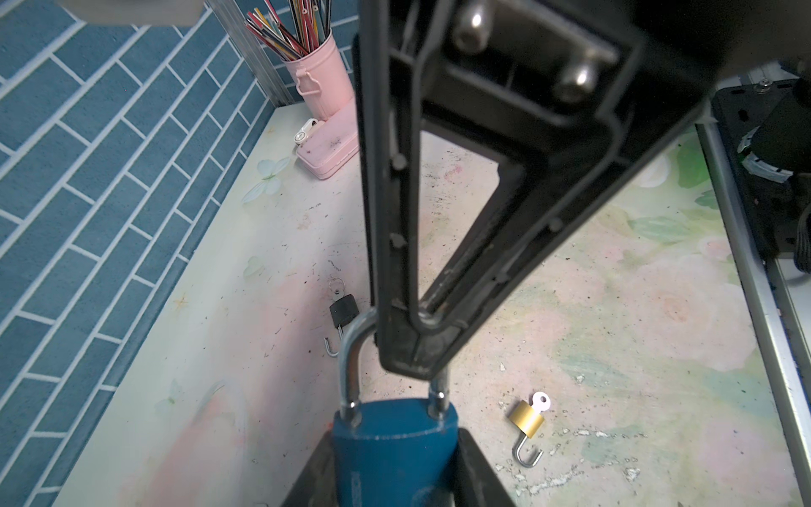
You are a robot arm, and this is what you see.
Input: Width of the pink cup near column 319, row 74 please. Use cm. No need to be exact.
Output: approximately 9cm
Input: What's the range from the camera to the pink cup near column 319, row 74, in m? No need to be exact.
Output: approximately 0.46m
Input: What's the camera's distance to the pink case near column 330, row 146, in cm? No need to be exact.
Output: approximately 47cm
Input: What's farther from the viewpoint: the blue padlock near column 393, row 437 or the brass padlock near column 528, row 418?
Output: the brass padlock
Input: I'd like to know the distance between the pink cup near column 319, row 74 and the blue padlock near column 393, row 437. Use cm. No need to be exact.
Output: approximately 54cm
